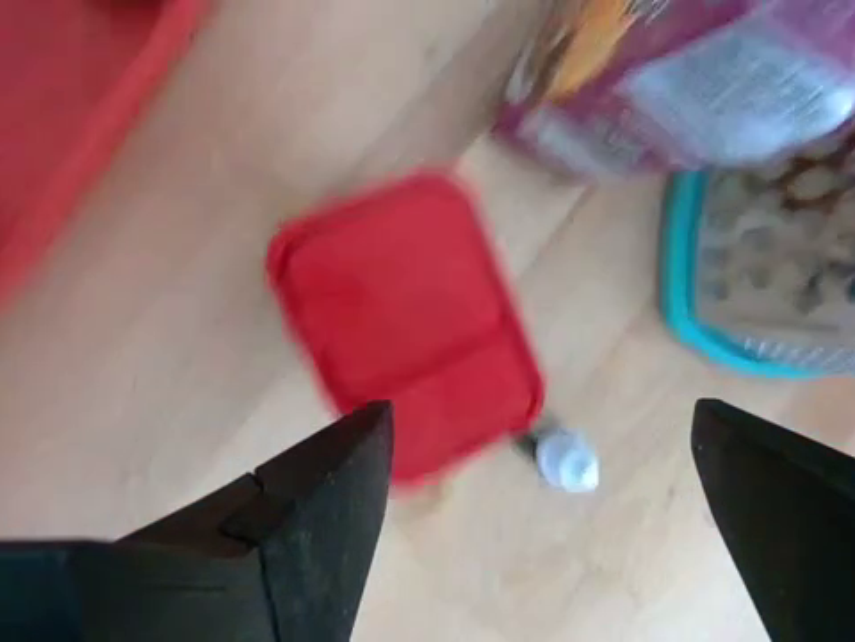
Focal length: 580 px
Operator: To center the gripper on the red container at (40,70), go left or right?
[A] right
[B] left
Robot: B
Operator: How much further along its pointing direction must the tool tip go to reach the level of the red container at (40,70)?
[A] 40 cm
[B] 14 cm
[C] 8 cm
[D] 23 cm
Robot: C
